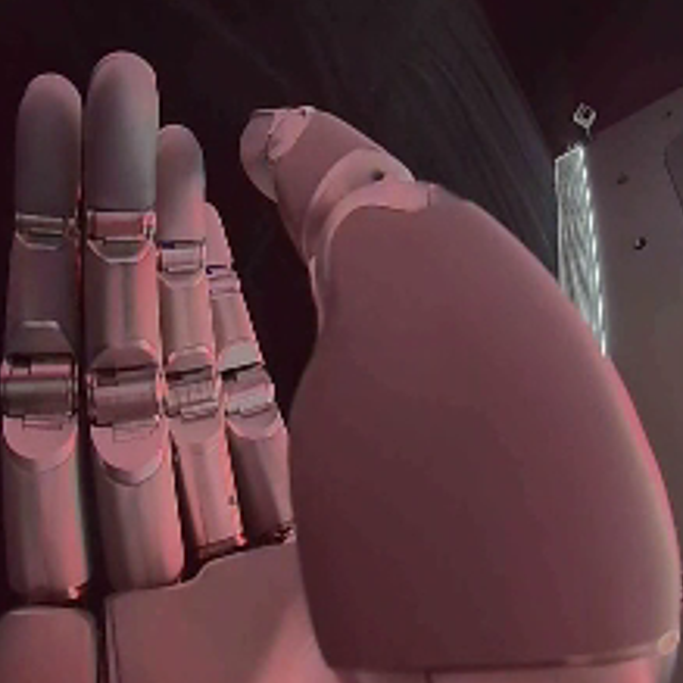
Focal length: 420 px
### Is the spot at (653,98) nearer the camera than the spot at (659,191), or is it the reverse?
the spot at (659,191)

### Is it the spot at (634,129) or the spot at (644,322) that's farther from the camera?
the spot at (634,129)

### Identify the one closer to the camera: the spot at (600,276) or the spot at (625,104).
the spot at (600,276)

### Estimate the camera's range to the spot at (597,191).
2.53 meters

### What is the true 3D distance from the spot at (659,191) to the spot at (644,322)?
0.81 meters

